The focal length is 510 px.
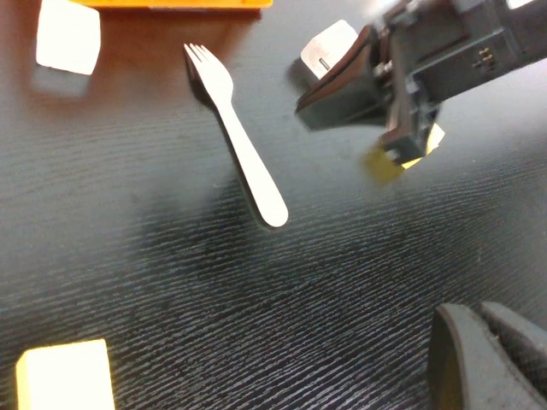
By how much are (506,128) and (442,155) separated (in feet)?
0.491

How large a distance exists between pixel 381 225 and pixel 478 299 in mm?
112

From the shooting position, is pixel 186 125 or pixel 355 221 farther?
pixel 355 221

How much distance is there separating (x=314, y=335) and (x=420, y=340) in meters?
0.099

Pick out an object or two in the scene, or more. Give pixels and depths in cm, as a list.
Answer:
- fork (239,146): 40.3 cm

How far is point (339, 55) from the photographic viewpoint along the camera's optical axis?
1.584ft

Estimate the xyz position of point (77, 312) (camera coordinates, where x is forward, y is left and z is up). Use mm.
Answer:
(289, 107, -56)

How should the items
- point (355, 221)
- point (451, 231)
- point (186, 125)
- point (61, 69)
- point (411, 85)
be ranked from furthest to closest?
point (451, 231)
point (355, 221)
point (186, 125)
point (61, 69)
point (411, 85)

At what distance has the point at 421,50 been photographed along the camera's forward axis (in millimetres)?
273

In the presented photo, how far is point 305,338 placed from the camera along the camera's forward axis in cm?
35.4

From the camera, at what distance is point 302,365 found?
344mm

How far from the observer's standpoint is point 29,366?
23.3 cm

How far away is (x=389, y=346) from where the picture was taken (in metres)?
0.388

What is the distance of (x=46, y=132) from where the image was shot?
0.330 meters

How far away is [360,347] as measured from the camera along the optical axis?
14.73 inches

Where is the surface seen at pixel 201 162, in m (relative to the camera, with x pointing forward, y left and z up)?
(0.379, 0.051, 0.037)

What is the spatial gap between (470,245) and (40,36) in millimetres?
401

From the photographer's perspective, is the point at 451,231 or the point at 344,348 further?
the point at 451,231
